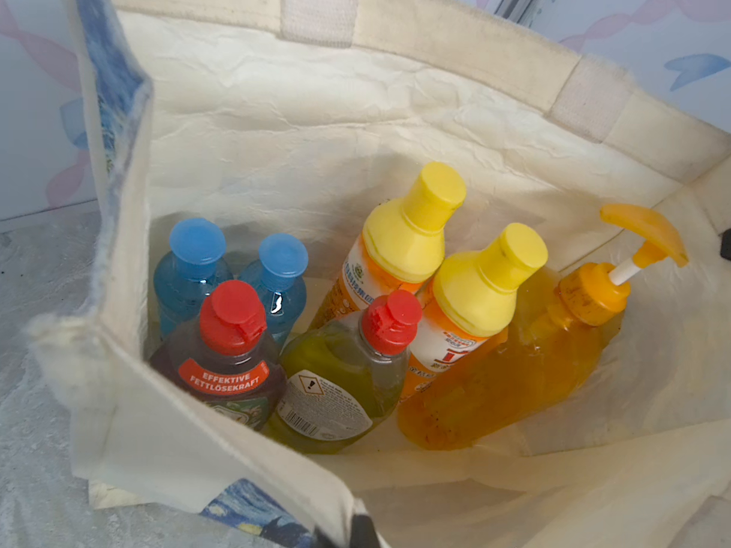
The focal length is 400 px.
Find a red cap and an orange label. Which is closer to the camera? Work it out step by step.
Red cap: at (231, 318), depth ≈ 18.0 cm
Orange label: at (211, 382), depth ≈ 20.9 cm
Comparison: 18.0 < 20.9
Closer to the camera: red cap
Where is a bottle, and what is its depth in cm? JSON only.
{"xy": [504, 385], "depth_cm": 28.7}
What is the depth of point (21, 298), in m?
0.342
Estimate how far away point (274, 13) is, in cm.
17.1
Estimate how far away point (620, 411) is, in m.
0.277
